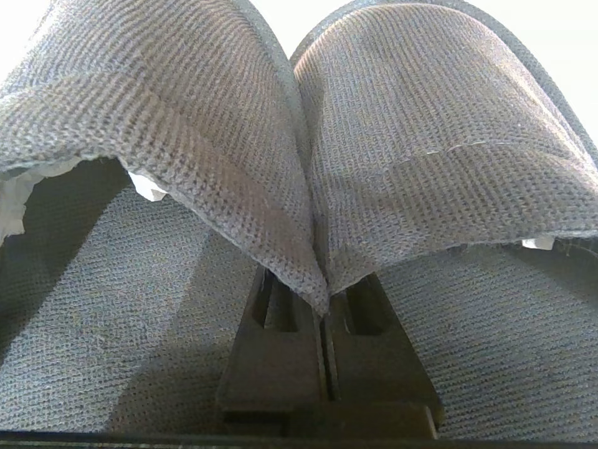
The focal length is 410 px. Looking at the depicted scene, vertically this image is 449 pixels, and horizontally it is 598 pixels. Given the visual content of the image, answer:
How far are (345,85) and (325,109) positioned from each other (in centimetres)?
1.1

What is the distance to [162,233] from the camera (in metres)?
0.15

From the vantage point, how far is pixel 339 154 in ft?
0.42

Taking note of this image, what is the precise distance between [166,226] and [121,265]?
0.02 m

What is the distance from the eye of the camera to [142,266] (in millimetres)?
144

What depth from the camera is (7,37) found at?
1.281 ft

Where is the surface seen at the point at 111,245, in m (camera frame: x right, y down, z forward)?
(-0.071, 0.008, 0.147)

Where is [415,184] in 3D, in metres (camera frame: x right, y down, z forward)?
(0.031, -0.011, 0.110)

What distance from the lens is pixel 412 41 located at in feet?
0.47

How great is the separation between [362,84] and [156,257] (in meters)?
0.10

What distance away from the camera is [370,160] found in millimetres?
122

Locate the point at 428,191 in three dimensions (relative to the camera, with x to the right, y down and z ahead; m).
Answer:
(0.034, -0.009, 0.107)

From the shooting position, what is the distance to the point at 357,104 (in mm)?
137

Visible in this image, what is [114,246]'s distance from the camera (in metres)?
0.15

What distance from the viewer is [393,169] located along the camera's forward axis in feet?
0.38
